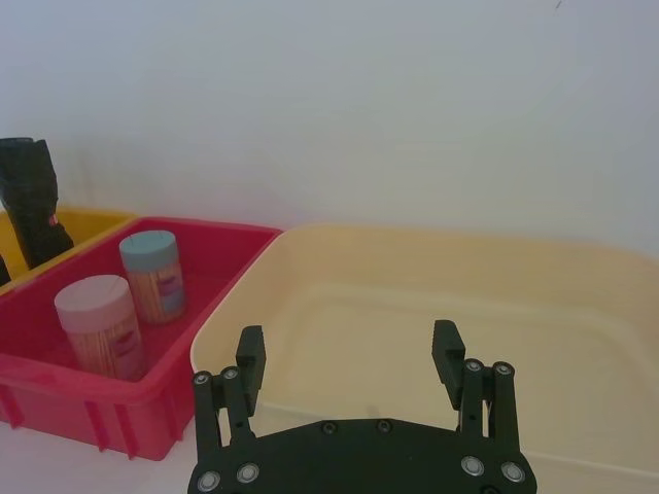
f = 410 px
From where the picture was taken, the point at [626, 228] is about 382 millimetres away.
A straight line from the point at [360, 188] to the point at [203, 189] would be 182 millimetres long.
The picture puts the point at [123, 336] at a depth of 304 millimetres.
